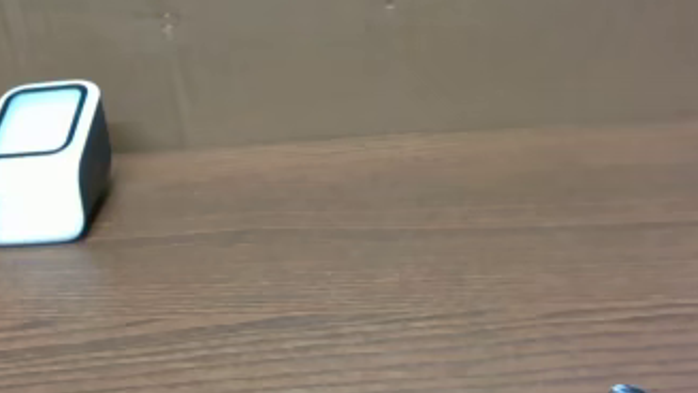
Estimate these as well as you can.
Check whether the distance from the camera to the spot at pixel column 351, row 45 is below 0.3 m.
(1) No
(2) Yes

1

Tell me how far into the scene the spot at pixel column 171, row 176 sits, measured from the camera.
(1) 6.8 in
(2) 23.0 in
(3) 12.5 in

2

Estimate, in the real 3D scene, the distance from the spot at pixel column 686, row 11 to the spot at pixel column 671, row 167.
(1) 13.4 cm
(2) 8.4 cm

1

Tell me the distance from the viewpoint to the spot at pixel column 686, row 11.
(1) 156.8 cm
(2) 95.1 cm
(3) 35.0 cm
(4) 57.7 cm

4

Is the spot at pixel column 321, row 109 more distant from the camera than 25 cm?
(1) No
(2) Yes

2

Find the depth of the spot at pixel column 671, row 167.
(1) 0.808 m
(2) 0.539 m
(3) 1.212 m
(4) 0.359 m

2

